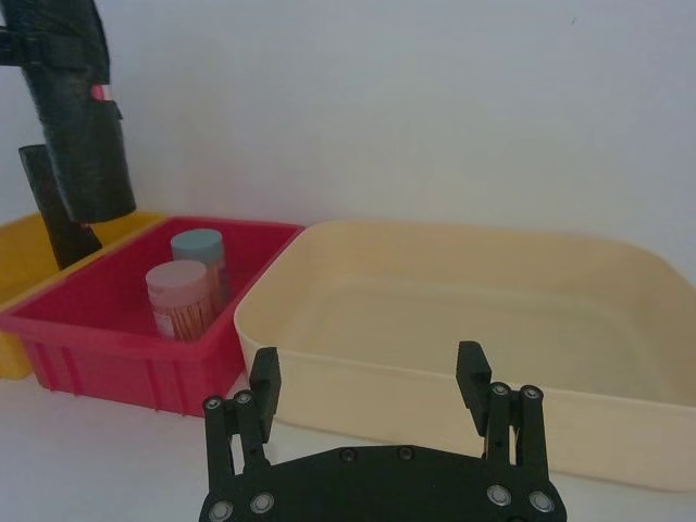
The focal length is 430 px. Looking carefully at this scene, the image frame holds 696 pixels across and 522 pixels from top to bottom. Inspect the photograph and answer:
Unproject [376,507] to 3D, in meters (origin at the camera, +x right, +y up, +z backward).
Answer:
(0.006, -0.057, -0.098)

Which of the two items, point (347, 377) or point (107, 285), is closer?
point (347, 377)

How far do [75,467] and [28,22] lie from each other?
29.7 cm

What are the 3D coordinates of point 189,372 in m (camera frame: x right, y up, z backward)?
(-0.118, -0.082, -0.314)

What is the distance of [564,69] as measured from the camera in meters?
0.38

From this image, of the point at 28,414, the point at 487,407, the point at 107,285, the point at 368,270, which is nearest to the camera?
the point at 487,407

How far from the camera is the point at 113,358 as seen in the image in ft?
1.06

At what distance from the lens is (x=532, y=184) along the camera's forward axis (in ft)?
1.41

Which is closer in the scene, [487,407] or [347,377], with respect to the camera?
[487,407]

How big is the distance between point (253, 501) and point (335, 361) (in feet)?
0.56

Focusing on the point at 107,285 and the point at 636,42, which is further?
the point at 107,285

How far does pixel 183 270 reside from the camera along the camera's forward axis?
38.0cm

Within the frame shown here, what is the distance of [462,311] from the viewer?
1.447ft

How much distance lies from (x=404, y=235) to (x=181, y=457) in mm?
303

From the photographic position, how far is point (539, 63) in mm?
382

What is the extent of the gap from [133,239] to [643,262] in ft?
1.75

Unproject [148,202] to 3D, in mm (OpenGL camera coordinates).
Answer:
(-274, 79, -578)

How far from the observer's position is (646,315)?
1.312 feet

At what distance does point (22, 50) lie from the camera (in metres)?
0.27

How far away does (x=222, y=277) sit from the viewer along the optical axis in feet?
1.43

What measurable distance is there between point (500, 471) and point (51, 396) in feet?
1.27

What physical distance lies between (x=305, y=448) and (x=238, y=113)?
36.7 cm

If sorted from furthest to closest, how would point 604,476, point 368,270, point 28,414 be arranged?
point 368,270
point 28,414
point 604,476
